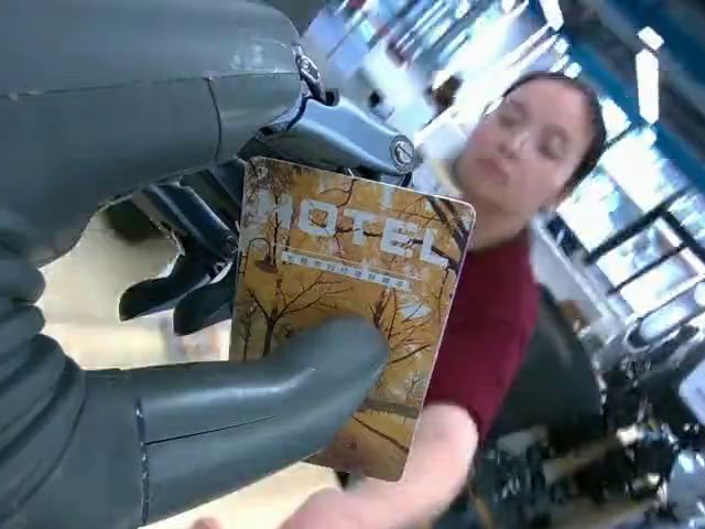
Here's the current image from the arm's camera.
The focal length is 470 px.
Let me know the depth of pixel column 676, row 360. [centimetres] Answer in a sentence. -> Pixel column 676, row 360 appears at a camera distance of 142 centimeters.
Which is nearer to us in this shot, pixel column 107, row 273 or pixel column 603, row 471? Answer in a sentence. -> Out of pixel column 107, row 273 and pixel column 603, row 471, closest to the camera is pixel column 107, row 273.
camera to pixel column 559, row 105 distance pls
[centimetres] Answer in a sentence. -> Along the camera's viewing axis, pixel column 559, row 105 is 54 centimeters out.
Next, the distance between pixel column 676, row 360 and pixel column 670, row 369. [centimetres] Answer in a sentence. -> A straight line from pixel column 676, row 360 to pixel column 670, row 369 would be 3 centimeters long.
